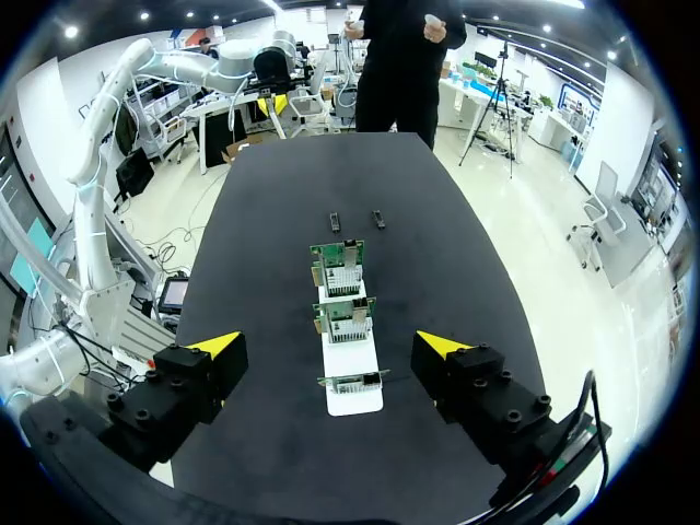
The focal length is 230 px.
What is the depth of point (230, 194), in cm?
59.0
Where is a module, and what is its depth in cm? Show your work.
Location: (346, 319)
Edges: (316, 325), (371, 317)
Span in the image = sqrt((371 - 316)**2 + (325 - 317)**2) = 56 px
Physical span ~ 6.7 cm
Distance = focal length * physical span / span in the image = 230 * 6.7 / 56 = 27.5 cm
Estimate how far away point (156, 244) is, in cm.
154.8
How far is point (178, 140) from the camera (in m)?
2.52
